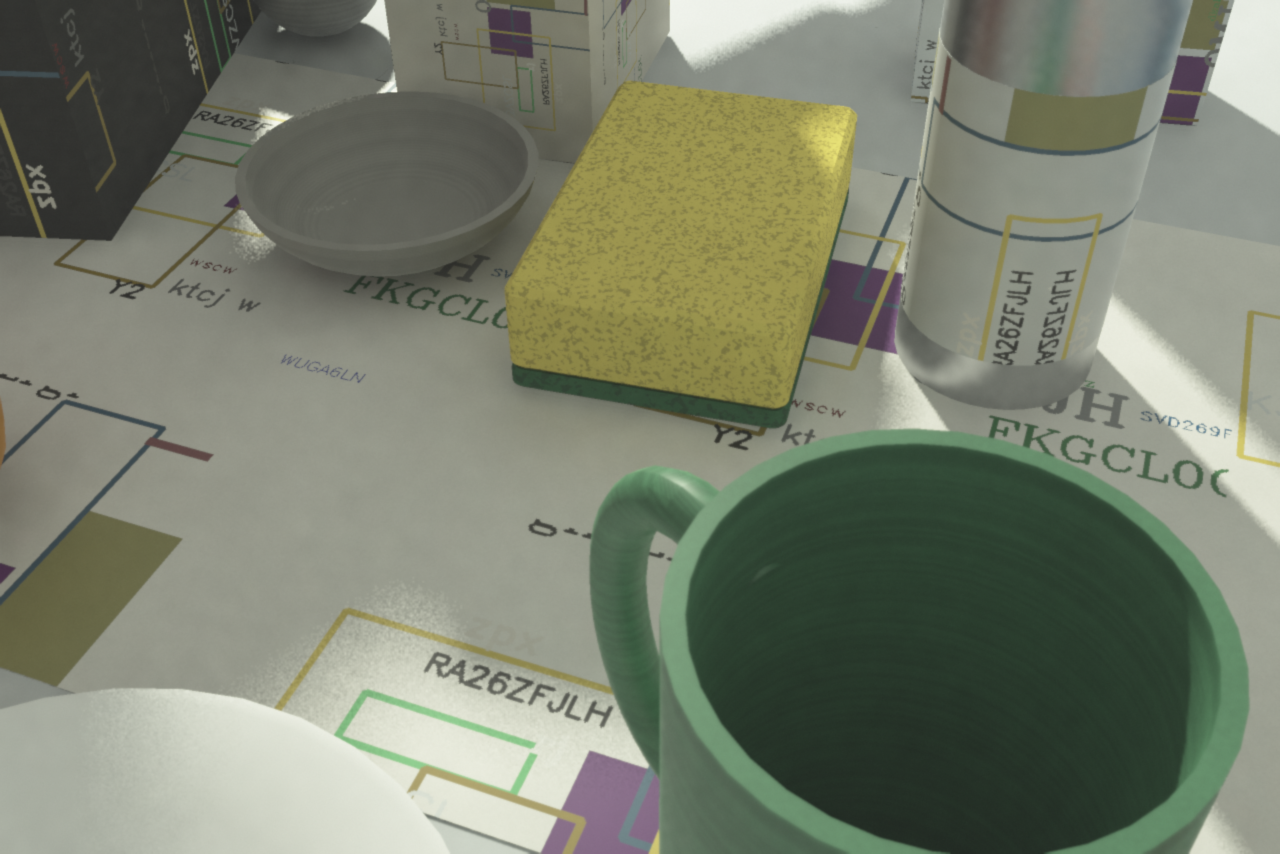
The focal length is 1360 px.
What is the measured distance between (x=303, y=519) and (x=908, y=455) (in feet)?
0.609

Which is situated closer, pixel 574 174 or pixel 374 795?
pixel 374 795

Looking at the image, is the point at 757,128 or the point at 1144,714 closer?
the point at 1144,714

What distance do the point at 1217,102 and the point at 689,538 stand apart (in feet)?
1.254

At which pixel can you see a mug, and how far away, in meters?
[917, 654], 0.212 meters

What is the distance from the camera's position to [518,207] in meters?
0.391

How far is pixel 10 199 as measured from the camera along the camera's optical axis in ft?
1.335

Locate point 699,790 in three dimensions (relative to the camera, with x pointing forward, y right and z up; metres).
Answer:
(0.154, 0.007, -0.041)

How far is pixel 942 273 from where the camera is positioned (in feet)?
1.110

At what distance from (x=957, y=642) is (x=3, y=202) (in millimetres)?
327

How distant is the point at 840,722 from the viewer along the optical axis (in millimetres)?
224

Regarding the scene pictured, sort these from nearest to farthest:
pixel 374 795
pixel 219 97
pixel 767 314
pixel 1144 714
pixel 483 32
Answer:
pixel 1144 714 → pixel 374 795 → pixel 767 314 → pixel 483 32 → pixel 219 97

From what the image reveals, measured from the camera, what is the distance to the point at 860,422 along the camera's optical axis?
0.351 meters

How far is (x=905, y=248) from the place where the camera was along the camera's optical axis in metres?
0.409

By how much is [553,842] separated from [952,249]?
16.9 cm

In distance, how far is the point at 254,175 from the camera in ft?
1.328

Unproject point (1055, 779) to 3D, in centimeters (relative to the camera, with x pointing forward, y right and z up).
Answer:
(20.8, 6.3, -5.4)

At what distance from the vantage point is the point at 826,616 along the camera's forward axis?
0.205 meters
